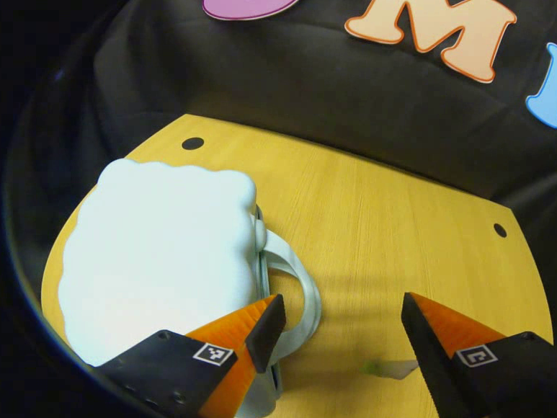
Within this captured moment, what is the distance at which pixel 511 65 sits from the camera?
199 mm

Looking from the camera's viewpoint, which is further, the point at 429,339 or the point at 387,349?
the point at 387,349

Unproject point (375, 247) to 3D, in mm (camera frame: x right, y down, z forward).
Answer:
(159, 75, 354)

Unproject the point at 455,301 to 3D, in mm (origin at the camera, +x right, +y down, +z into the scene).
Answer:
(280, 185, 272)

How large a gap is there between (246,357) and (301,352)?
0.191m

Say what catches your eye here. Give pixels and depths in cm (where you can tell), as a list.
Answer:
- wooden table (383,215): 41.1 cm
- small green tube (388,369)

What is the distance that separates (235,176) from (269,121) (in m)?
0.371

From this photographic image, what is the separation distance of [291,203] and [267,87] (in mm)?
324

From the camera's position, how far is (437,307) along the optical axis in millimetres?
98

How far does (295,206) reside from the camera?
406 mm

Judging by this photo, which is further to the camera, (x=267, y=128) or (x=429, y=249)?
(x=267, y=128)

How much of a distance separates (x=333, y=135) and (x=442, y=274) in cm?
42.6

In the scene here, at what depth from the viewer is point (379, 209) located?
42.1 centimetres

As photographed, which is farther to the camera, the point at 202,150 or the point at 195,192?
the point at 202,150

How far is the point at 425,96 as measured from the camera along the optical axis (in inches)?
14.26

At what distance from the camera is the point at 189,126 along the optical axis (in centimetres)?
57.8

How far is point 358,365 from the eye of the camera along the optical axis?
0.701 ft

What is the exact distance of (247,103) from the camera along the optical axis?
52.8cm
